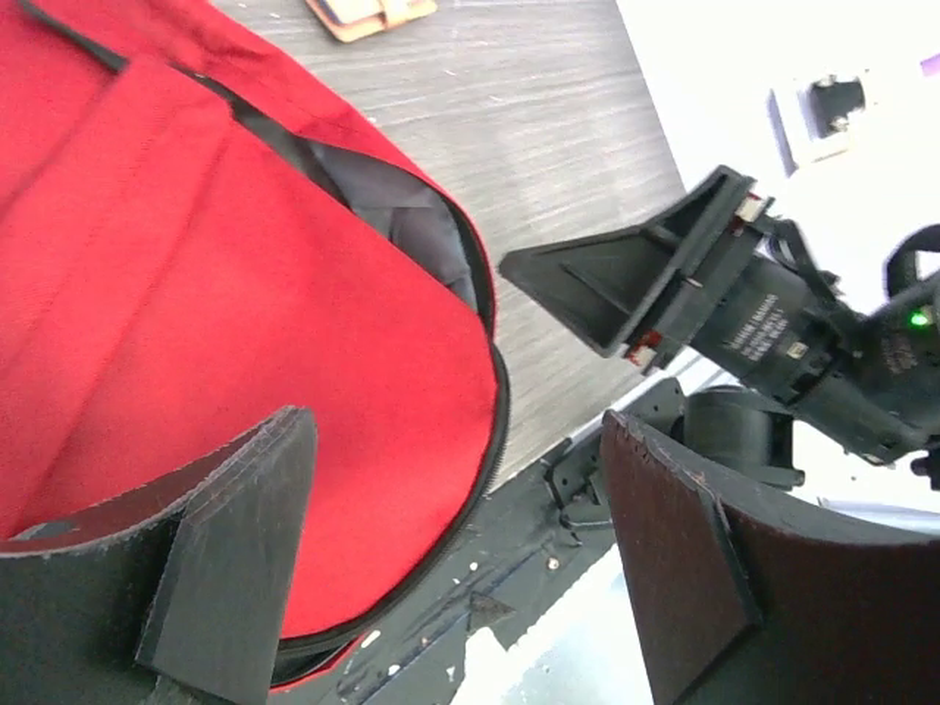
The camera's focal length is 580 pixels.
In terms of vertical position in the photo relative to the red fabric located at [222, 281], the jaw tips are further down.
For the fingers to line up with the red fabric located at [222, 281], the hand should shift 11 cm left.
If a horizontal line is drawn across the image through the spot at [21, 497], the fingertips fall above it.
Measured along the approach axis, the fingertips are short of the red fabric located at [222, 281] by 11 cm.
